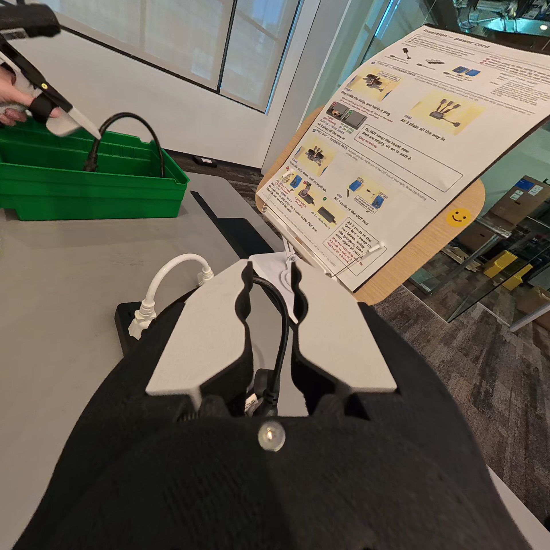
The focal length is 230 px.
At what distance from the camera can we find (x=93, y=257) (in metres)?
0.387

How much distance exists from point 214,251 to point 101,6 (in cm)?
271.8

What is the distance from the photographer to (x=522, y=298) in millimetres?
3692

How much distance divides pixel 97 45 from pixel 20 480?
293.7cm

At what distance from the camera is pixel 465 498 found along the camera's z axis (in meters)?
0.042

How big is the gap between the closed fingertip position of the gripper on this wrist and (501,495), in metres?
0.542

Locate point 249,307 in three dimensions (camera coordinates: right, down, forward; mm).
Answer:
(-12, 15, 108)

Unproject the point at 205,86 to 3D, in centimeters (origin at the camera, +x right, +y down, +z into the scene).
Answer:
(-77.1, -208.5, 255.1)

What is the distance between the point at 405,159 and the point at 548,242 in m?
6.748

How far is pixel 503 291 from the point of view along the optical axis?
401.2 centimetres

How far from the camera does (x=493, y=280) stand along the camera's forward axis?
4.234m

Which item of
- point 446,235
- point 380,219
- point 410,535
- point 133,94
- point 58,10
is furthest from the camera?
point 133,94

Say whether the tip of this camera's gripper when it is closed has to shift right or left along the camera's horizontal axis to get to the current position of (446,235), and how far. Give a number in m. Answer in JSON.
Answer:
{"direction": "right", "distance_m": 0.224}

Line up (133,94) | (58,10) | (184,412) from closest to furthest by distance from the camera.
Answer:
(184,412), (58,10), (133,94)

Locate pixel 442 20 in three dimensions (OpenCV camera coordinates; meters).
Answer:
(2.575, -3.909, 3.548)

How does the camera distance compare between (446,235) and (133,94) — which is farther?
(133,94)

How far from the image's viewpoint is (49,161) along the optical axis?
1.610 feet

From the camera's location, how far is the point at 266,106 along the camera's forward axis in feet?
10.176

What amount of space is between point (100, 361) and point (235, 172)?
3319 millimetres

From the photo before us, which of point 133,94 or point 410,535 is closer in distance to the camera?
point 410,535

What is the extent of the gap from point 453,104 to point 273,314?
0.425m

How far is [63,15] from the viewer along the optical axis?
174.7 centimetres

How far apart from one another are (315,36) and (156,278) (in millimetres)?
3703

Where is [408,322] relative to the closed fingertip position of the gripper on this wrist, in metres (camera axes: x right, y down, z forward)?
(1.180, 0.424, 1.900)

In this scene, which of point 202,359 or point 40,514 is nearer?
point 40,514

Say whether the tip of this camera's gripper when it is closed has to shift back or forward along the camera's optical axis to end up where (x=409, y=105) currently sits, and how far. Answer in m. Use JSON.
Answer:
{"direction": "forward", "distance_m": 0.204}

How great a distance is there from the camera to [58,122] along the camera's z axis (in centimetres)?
39.1
